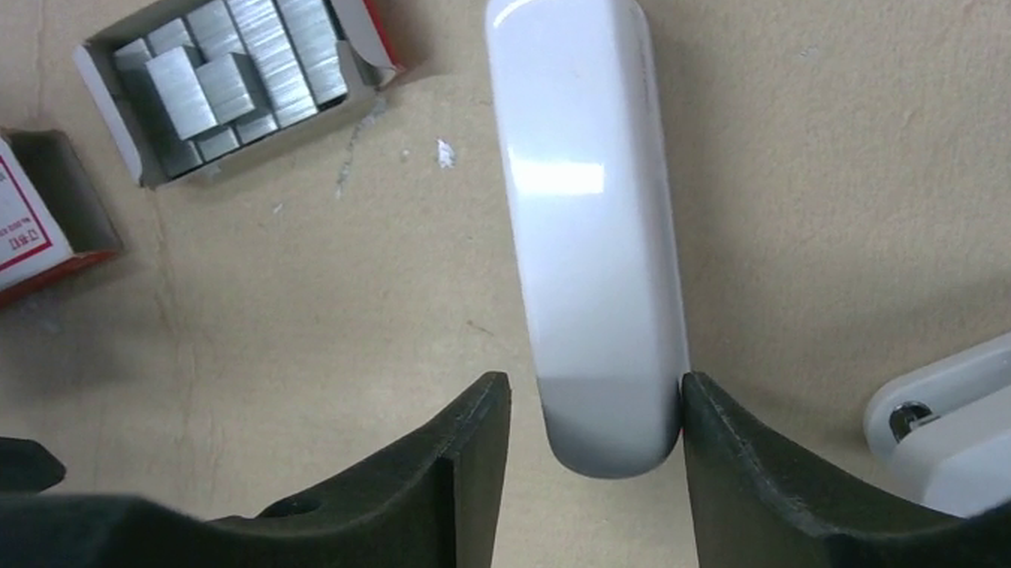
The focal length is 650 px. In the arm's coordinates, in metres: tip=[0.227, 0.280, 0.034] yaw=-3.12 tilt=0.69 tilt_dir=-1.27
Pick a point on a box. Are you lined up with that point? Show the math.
Box: pixel (36, 233)
Where the gripper would land if it went straight down: (594, 386)
Error right in the image ≈ -0.162 m
Error up in the image ≈ 0.032 m
Image right, in the arm's axes = (cos(yaw), sin(yaw)) = (cos(-3.12), sin(-3.12)) = (-1.000, -0.022)
Image up, in the arm's axes = (-sin(yaw), cos(yaw)) = (0.022, -1.000)
Move = error right * image right + error up * image up = -0.162 * (-1.000, -0.022) + 0.032 * (0.022, -1.000) = (0.163, -0.028) m
Goal = tip + move = (0.227, 0.280) + (0.163, -0.028) = (0.390, 0.252) m
Distance to move = sqrt(0.163^2 + (-0.028)^2) = 0.165 m
Lined up (within 0.02 m)? 0.165 >= 0.02, so no
